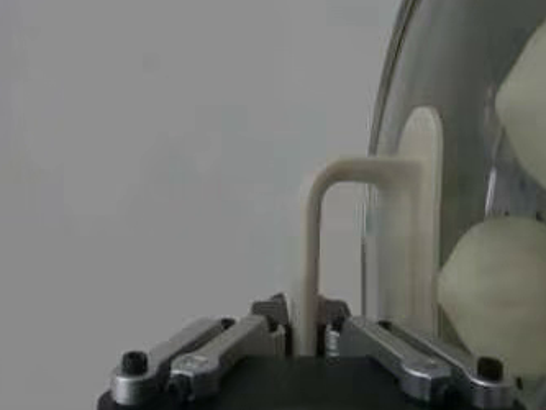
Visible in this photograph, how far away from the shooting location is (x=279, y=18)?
506 millimetres

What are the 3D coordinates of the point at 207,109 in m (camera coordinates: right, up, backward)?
(-0.061, 0.089, -0.497)

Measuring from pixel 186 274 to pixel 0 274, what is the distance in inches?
6.40

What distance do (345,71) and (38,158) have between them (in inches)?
11.53

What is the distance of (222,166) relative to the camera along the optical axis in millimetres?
495

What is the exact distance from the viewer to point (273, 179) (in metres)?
0.497

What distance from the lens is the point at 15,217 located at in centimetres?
48.2

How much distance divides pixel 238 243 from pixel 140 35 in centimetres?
21.4

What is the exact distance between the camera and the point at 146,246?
1.594 feet

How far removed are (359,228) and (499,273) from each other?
26.4 centimetres

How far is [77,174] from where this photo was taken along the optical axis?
19.13 inches

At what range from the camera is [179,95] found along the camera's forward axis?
1.627 ft

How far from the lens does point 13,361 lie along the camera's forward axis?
0.473 meters

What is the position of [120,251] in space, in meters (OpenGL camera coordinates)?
(-0.136, -0.041, -0.484)

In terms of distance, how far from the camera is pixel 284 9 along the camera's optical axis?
0.507 metres

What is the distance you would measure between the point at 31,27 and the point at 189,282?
27.4 centimetres

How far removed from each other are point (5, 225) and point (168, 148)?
0.520 feet

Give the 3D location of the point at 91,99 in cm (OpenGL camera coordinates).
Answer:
(-16.7, 9.7, -48.9)
